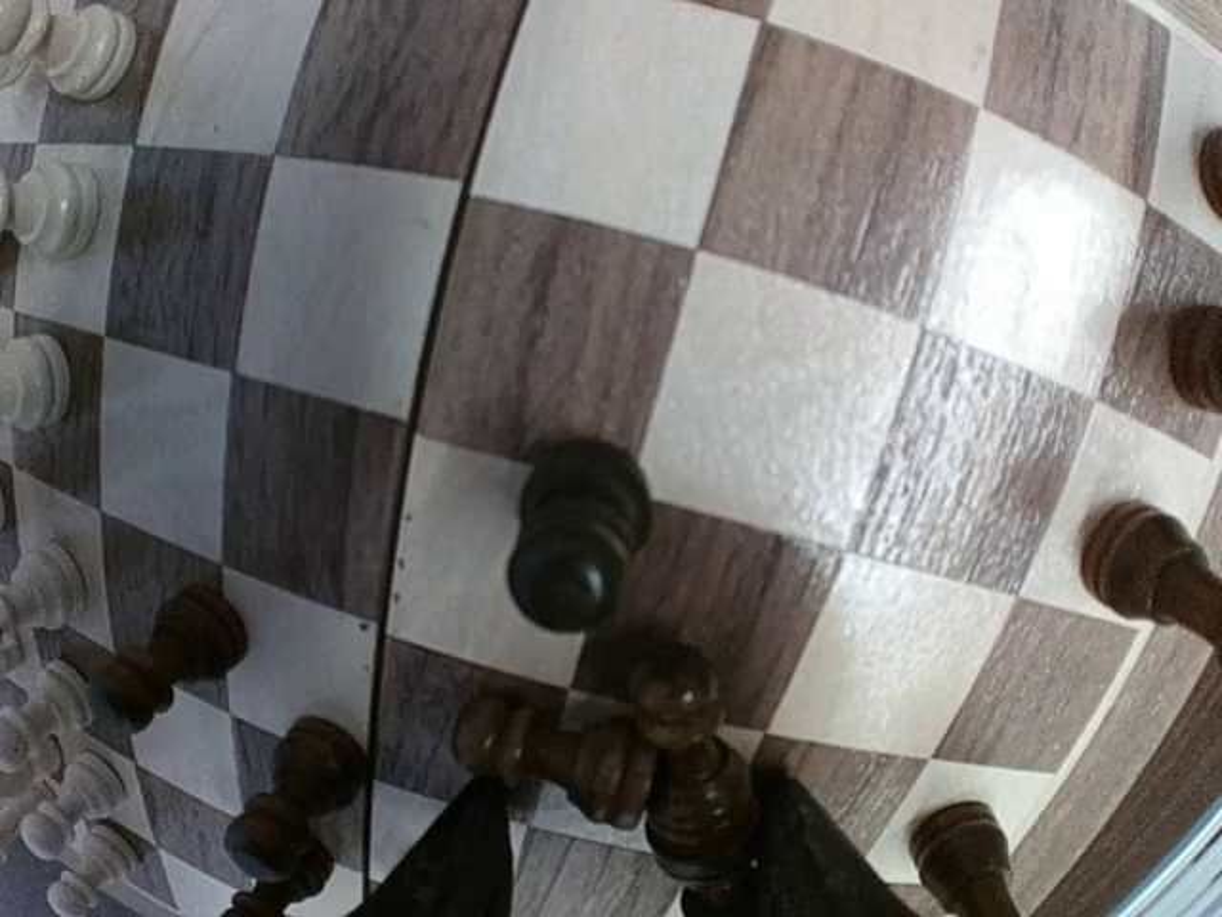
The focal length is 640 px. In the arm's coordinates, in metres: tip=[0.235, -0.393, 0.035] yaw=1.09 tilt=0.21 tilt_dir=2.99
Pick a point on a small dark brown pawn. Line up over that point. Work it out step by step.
Small dark brown pawn: pixel (961, 849)
Going straight down, the gripper lands at: (636, 810)
Error right in the image ≈ 0.054 m
Error up in the image ≈ -0.007 m
Image right, in the arm's axes = (cos(yaw), sin(yaw)) = (cos(1.09), sin(1.09)) = (0.462, 0.887)
Image up, in the arm's axes = (-sin(yaw), cos(yaw)) = (-0.887, 0.462)
Move = error right · image right + error up · image up = 0.054 · (0.462, 0.887) + (-0.007) · (-0.887, 0.462) = (0.031, 0.045) m
New position = tip + move = (0.235, -0.393) + (0.031, 0.045) = (0.266, -0.348) m
Distance to move = √(0.031² + 0.045²) = 0.055 m
Lined up before the move (within 0.02 m)? 0.055 ≥ 0.02, so no
